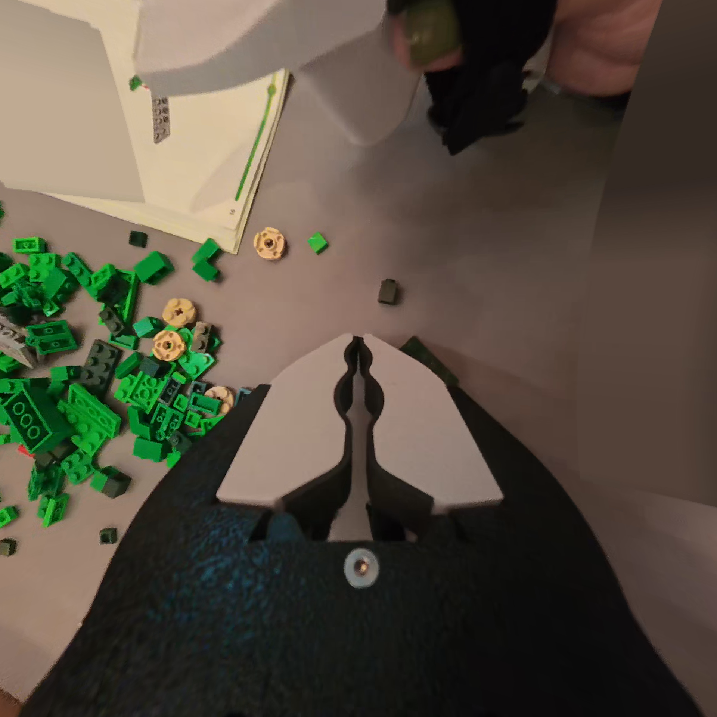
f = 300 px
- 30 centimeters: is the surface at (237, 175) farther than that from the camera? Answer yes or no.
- no
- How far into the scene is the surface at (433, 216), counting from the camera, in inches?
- 6.0 inches
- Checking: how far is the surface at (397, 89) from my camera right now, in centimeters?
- 8.6 centimeters
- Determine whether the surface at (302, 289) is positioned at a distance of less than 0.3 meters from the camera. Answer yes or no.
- yes
